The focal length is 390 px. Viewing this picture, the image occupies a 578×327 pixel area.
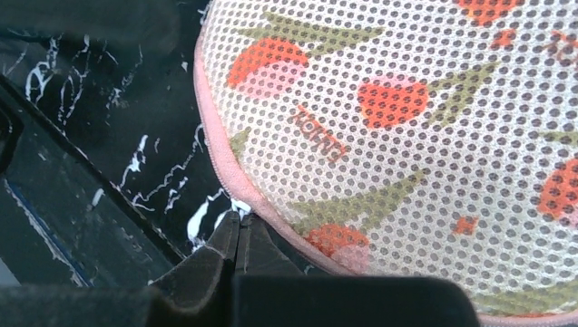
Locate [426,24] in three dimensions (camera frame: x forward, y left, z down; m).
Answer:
(0.126, -0.043, -0.043)

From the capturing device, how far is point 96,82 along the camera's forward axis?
0.910 ft

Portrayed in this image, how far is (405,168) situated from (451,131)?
0.017 m

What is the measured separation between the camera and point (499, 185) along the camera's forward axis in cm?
11.0

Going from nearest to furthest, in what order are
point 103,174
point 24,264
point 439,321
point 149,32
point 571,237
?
point 439,321
point 571,237
point 149,32
point 103,174
point 24,264

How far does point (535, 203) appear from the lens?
0.108m

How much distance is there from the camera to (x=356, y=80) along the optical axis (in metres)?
0.131

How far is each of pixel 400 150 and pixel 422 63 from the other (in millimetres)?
28

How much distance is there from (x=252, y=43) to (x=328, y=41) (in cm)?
2.8

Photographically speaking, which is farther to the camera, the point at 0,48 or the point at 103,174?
the point at 0,48

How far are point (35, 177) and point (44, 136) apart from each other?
0.115ft

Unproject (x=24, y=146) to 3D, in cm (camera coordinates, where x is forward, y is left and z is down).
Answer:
(31.5, 22.3, -1.5)

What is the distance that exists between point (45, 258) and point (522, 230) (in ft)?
1.037

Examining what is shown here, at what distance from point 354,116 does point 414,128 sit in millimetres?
19

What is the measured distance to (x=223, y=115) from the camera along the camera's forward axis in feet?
0.468

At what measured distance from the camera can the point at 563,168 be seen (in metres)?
0.107

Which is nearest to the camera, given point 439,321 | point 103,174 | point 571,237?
point 439,321

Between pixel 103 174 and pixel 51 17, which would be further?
pixel 103 174

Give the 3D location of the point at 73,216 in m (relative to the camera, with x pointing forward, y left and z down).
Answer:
(0.283, 0.163, 0.040)

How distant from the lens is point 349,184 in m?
0.125

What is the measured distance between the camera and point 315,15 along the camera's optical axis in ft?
0.458

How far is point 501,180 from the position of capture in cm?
11.0

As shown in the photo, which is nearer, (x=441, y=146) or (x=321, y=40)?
(x=441, y=146)
